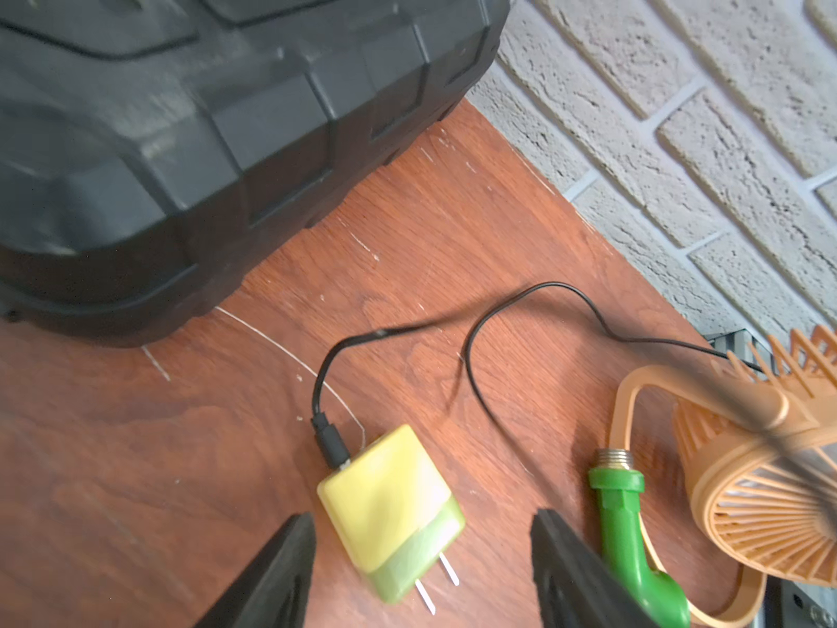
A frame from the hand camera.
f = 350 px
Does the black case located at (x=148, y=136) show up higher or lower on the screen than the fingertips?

higher

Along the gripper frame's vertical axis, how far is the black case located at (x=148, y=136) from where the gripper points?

up: 8.7 cm

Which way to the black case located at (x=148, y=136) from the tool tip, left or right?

left

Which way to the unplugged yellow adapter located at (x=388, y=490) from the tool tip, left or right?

left

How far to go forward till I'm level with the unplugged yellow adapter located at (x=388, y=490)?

around 2.7 cm

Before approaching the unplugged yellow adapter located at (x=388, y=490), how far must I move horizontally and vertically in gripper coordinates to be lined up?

left: 1.5 cm, down: 2.4 cm

